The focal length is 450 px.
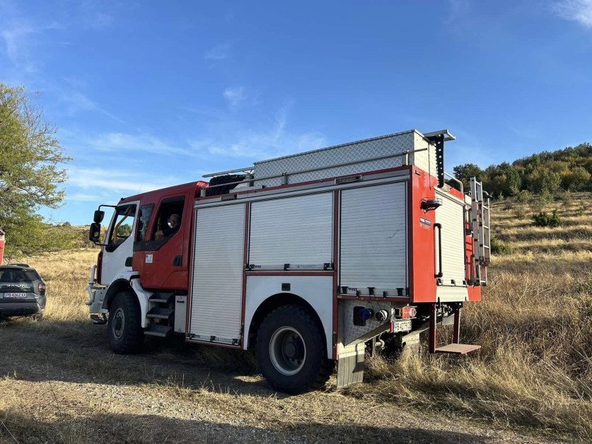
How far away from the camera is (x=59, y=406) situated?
4.75m

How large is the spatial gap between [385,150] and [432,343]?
8.28 feet

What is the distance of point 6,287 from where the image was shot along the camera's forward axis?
11.4 m

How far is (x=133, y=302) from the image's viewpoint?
328 inches

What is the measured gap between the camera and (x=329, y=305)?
5.50 meters

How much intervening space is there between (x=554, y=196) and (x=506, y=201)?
413 cm

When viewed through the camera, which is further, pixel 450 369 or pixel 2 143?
pixel 2 143

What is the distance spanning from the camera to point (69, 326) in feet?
35.7

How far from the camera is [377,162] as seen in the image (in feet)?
18.6

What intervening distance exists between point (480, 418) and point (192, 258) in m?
4.73

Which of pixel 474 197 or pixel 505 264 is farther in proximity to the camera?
pixel 505 264

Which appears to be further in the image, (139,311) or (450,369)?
(139,311)

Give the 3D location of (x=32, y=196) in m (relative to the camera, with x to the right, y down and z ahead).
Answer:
(-11.21, -1.07, 19.02)

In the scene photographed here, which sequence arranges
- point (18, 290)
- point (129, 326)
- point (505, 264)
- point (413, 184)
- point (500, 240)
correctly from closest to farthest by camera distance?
point (413, 184) → point (129, 326) → point (18, 290) → point (505, 264) → point (500, 240)

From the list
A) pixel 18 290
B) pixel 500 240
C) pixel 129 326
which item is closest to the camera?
pixel 129 326

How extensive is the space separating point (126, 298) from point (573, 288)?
8.44m

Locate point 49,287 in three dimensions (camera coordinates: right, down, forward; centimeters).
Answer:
(-1044, 278, 1898)

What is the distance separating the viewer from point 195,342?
7023 millimetres

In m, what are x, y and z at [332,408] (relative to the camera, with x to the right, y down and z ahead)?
(0.42, 2.15, 5.15)

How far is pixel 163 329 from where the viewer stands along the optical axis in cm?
770

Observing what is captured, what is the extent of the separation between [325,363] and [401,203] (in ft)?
7.07

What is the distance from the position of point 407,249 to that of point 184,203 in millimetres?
4362

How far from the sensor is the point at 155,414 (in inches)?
184
